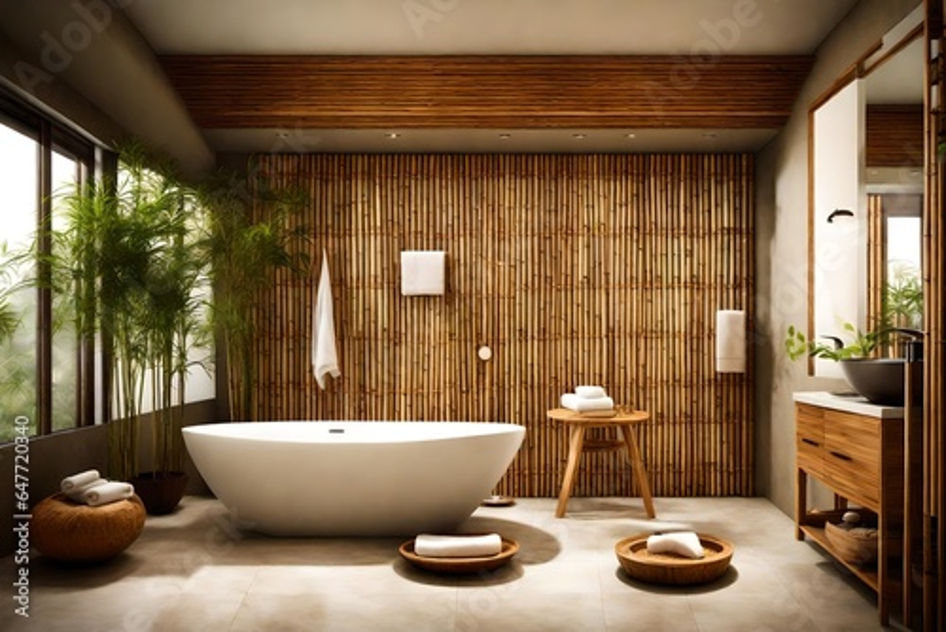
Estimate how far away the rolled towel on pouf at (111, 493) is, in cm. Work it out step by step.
Edges: (83, 498), (133, 486)
True size across the view ≈ 22.1 cm
Apparent size = √((133 − 83)² + (498 − 486)²) = 51 px
Focal length ≈ 860 px
Depth = focal length × true size ÷ apparent size = 860 × 22.1 ÷ 51 = 372.7 cm
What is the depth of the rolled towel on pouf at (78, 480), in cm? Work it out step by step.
Edges: (60, 488), (99, 474)
True size across the view ≈ 18.0 cm
Apparent size = √((99 − 60)² + (488 − 474)²) = 41 px
Depth = focal length × true size ÷ apparent size = 860 × 18.0 ÷ 41 = 377.6 cm
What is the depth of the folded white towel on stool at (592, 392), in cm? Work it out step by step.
Edges: (574, 392), (606, 392)
True size across the view ≈ 18.3 cm
Apparent size = 606 − 574 = 32 px
Depth = focal length × true size ÷ apparent size = 860 × 18.3 ÷ 32 = 491.8 cm
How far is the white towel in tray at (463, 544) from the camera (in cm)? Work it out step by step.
Edges: (414, 546), (502, 545)
True size across the view ≈ 37.3 cm
Apparent size = √((502 − 414)² + (546 − 545)²) = 88 px
Depth = focal length × true size ÷ apparent size = 860 × 37.3 ÷ 88 = 364.5 cm
